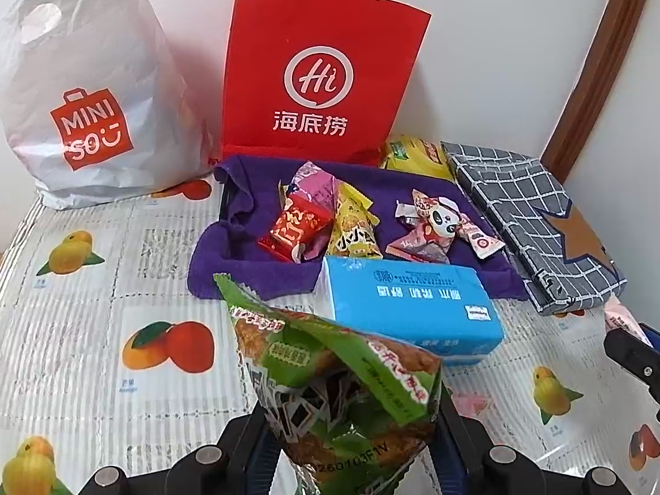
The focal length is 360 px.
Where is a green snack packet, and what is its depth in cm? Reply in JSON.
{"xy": [337, 392], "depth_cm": 7.9}
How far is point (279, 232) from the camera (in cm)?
34.7
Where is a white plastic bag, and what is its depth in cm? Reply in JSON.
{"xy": [84, 98], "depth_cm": 24.7}
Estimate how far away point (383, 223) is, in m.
0.447
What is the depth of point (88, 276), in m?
0.286
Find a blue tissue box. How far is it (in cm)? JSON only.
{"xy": [412, 312], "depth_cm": 28.2}
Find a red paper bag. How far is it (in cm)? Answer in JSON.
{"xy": [320, 70], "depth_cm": 36.1}
